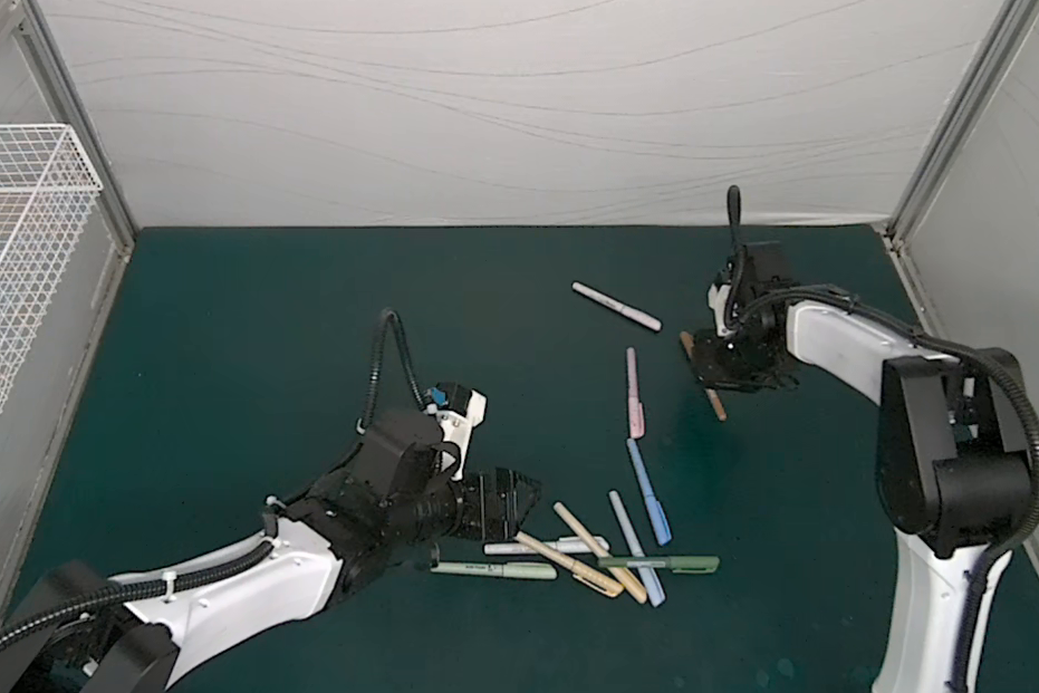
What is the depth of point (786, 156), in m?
1.197
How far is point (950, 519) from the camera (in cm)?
56.7
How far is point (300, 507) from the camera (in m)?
0.659
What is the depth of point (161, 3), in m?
0.982
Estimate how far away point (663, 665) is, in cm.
85.1
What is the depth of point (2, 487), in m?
0.950
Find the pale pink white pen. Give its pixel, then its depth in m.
(614, 305), 1.153 m
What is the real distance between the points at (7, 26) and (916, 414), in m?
0.994
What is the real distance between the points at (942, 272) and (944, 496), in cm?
75.6
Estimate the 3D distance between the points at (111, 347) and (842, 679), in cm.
98.9
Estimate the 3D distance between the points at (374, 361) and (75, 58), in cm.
66.8
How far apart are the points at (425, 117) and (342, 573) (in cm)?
67.4
